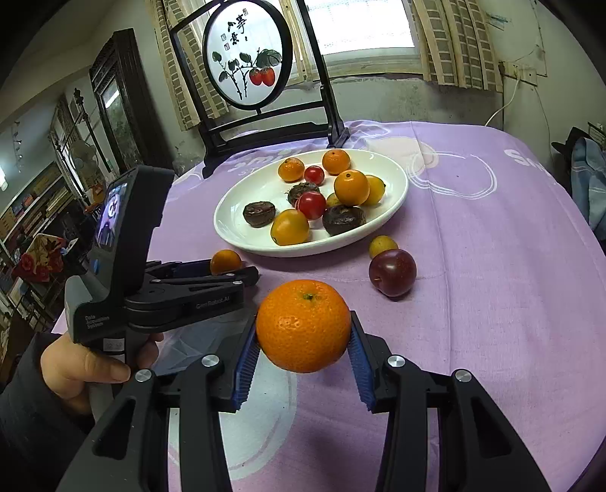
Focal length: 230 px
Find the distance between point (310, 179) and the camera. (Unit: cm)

Maybe 33.0 cm.

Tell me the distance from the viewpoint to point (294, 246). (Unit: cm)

Looks like 20.2 cm.

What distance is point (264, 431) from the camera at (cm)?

The camera is 12.9 cm from point (264, 431).

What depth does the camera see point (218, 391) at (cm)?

I'd say 6.3 cm.

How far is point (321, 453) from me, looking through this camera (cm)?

The depth is 11.1 cm.

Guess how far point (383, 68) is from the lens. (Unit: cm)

It's roughly 71.1 cm from the lens.

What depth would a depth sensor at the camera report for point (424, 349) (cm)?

It's roughly 14.5 cm from the lens.

